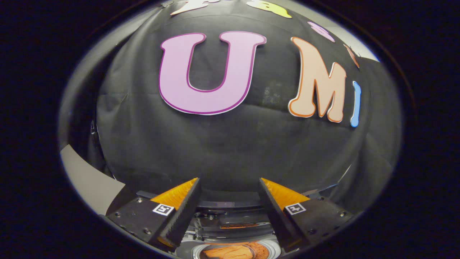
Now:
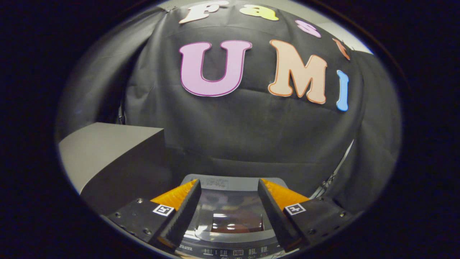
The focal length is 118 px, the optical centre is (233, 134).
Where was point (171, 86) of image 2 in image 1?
[147, 95]
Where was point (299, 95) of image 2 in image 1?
[321, 114]
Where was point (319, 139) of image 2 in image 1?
[329, 161]
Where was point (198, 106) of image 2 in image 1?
[183, 126]
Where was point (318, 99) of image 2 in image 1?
[336, 118]
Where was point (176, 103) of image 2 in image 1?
[154, 121]
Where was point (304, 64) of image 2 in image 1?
[328, 73]
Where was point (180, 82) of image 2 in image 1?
[158, 90]
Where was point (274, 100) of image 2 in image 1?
[291, 122]
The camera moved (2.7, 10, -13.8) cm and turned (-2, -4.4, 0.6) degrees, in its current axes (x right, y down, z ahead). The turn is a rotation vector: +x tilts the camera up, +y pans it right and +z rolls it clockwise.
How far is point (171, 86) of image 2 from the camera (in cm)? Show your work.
Match in image 1: (147, 95)
Lens distortion: too large to triangulate
Estimated depth ~ 42.1 cm
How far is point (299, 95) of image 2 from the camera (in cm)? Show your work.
Match in image 1: (321, 114)
Lens distortion: too large to triangulate
Estimated depth ~ 41.2 cm
